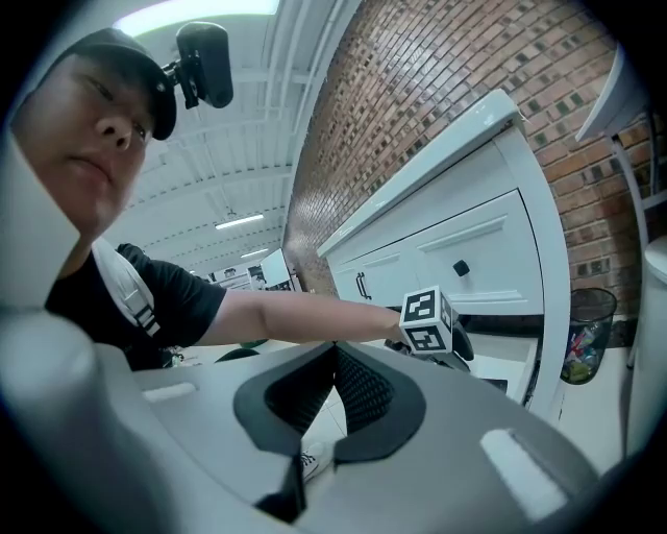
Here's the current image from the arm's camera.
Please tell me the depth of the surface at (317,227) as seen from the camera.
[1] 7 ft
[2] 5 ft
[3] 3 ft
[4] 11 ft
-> 1
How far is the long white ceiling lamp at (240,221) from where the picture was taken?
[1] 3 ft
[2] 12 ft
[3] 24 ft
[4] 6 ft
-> 2
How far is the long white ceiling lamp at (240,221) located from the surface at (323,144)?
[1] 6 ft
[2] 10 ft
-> 2
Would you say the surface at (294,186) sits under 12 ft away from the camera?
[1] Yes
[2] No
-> 1
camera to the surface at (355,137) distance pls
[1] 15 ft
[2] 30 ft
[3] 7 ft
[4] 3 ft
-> 4
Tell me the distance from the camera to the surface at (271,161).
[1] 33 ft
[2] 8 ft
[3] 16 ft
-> 2
